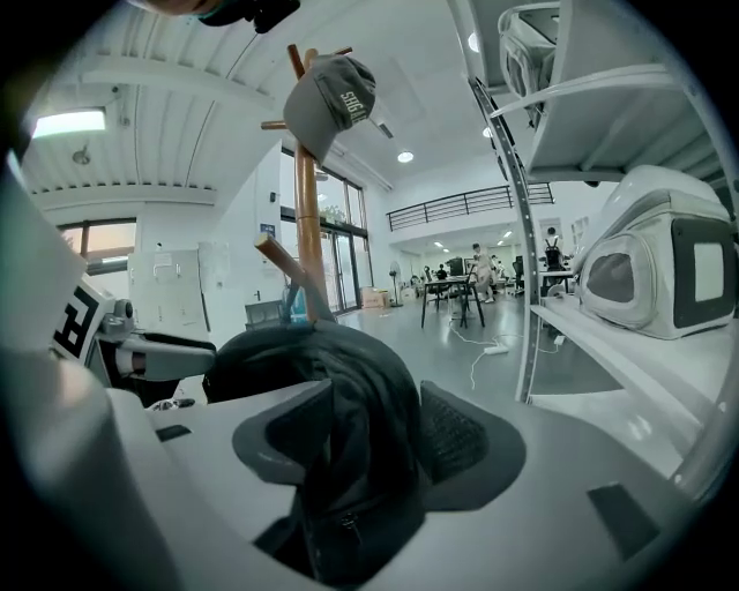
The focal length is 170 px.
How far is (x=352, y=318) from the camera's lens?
13.699 feet

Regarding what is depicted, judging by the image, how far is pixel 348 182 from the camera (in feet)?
16.997

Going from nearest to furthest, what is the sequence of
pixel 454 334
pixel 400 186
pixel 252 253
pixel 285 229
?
pixel 454 334 < pixel 252 253 < pixel 285 229 < pixel 400 186

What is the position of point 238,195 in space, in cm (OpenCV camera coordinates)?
(-231.4, -174.6, 233.0)

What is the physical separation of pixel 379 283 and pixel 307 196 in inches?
223.80

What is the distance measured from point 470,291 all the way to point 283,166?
4.781 m

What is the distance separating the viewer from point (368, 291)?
526.7 cm

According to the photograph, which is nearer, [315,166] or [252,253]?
[315,166]

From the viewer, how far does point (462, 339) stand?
2048 millimetres

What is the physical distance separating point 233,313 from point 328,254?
2.781 metres

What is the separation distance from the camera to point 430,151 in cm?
410.4

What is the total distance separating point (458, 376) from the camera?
1320 millimetres

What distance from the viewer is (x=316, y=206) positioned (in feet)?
0.711

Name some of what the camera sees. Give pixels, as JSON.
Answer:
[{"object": "grey cap", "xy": [328, 99]}, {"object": "bag", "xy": [311, 358]}]

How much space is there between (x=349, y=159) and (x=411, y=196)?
240.7 cm

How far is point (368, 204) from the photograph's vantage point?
18.595 feet

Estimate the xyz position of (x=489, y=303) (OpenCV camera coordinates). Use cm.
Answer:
(272.7, 15.4, 363.7)
